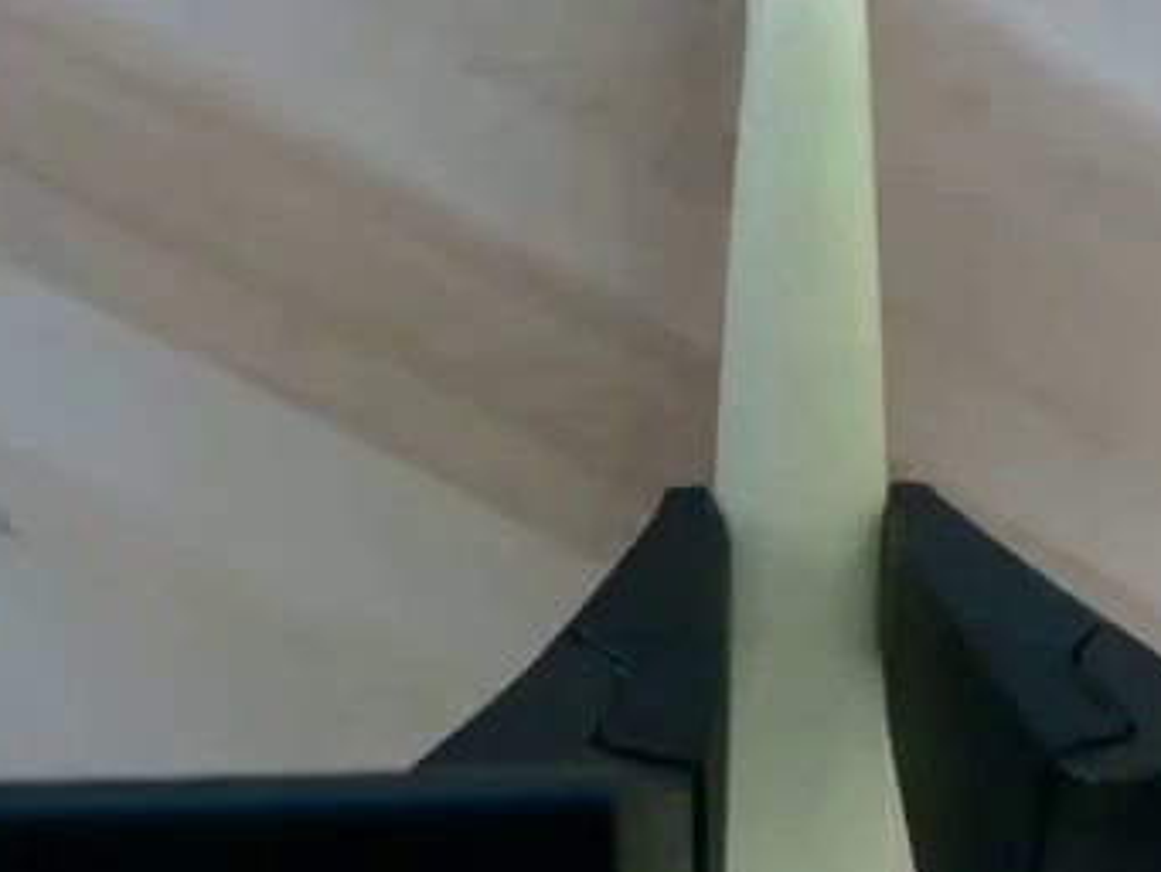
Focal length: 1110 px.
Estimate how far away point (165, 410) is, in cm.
11.9
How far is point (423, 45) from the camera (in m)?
0.113
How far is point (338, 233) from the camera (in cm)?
11.6
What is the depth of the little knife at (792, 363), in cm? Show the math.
True span ≈ 1.3 cm
Endpoints: (723, 366), (879, 361)
Span in the image = √((879 − 723)² + (366 − 361)²) = 156 px
Distance = focal length × true span ÷ span in the image = 1110 × 1.3 ÷ 156 = 9.2 cm
